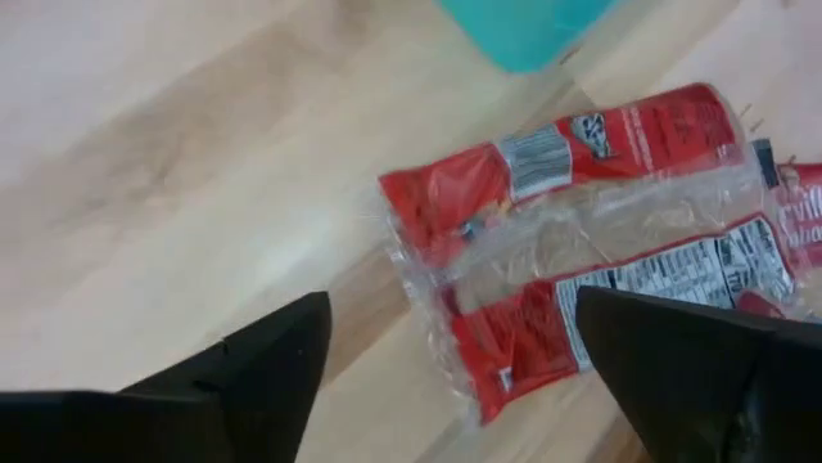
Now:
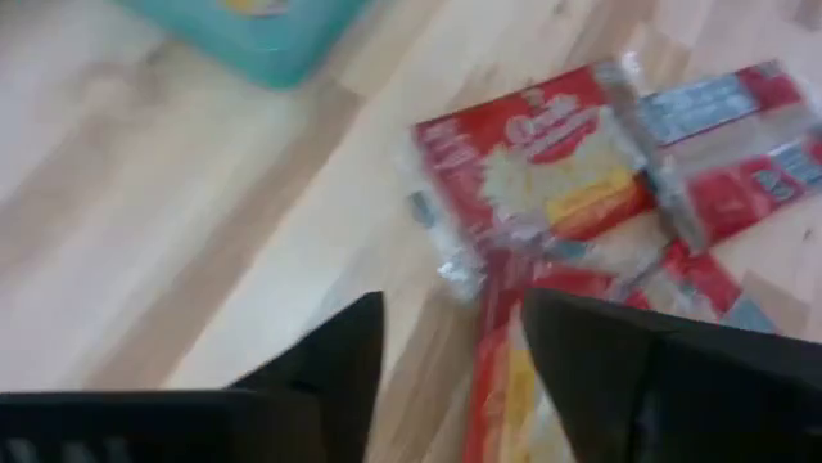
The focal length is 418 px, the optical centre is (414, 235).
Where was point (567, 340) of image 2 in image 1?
on the gripper
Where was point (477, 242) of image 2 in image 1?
hidden
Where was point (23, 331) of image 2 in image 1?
[158, 297]
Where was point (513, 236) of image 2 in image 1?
hidden
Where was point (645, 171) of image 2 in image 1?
out of view
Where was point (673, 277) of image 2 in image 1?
out of view
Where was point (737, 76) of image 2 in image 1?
out of view
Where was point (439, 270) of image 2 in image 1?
hidden
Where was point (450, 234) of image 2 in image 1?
hidden
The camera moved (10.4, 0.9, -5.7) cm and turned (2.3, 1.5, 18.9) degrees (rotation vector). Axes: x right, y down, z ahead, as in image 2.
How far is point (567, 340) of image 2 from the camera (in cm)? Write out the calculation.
Same point in image 1: it moves with the camera, so can't triangulate
Depth by eye ~ 8.1 cm
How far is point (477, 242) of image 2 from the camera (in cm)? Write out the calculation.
Same point in image 1: hidden, so can't triangulate
Depth by eye ~ 23.5 cm
